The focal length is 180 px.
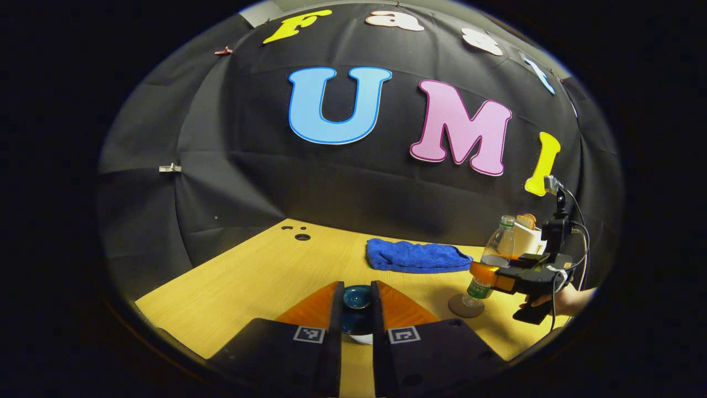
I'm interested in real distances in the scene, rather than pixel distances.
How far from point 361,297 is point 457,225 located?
1.974ft

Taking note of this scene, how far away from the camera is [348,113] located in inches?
18.46

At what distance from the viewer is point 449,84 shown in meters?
0.373

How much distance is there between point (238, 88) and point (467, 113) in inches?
34.31

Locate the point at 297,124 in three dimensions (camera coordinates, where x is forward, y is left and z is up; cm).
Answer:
(49.8, 18.3, 28.4)

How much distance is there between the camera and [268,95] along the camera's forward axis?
0.466m

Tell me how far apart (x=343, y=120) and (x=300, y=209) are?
40.6 centimetres

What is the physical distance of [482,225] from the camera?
55.8cm

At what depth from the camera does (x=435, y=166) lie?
0.504 meters

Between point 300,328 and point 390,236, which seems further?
point 390,236

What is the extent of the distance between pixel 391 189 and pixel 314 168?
271 millimetres

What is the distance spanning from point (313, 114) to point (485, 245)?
2.938 ft

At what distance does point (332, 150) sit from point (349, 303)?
0.508 m

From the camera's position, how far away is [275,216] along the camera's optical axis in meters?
0.700

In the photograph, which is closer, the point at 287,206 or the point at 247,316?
the point at 247,316

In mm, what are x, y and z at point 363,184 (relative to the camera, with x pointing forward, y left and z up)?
(572, -31, 64)

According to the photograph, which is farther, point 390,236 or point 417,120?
point 390,236

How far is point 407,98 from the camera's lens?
42.8 centimetres

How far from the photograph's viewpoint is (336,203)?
0.623 meters

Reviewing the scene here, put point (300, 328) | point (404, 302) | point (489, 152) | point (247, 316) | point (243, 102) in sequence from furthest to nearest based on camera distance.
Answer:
point (243, 102)
point (489, 152)
point (247, 316)
point (404, 302)
point (300, 328)

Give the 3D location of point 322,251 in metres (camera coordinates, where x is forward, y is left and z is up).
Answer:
(0.515, 0.097, -0.174)

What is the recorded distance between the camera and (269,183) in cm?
62.9

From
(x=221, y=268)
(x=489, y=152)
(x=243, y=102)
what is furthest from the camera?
(x=243, y=102)
